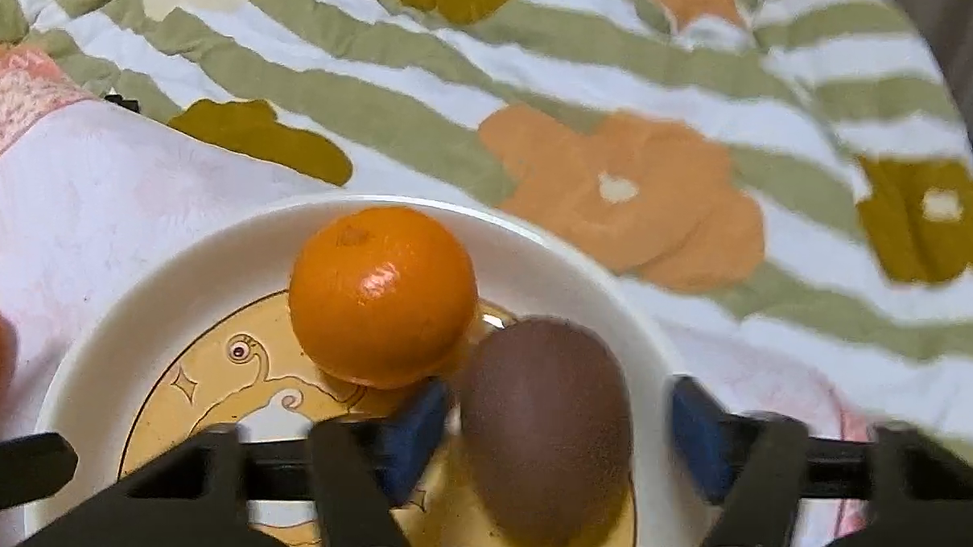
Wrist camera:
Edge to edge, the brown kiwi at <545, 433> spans 41mm.
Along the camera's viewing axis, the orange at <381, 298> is 162mm out.
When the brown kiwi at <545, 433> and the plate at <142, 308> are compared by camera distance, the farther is the plate.
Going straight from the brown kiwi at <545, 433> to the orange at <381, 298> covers 62mm.
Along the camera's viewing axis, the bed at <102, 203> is 225mm out.
